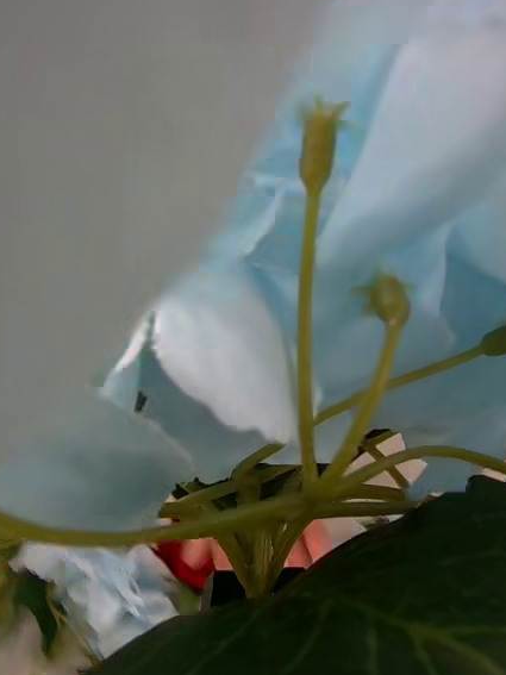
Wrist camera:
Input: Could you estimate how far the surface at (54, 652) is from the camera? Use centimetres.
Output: 34.9 cm
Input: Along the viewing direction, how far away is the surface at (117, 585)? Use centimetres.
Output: 33.7 cm
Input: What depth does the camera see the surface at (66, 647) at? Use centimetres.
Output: 34.6 cm
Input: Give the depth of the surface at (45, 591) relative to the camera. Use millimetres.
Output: 363 mm
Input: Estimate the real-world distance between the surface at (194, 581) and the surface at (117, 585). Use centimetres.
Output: 5.8 cm
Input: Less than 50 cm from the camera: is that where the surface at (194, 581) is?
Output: yes
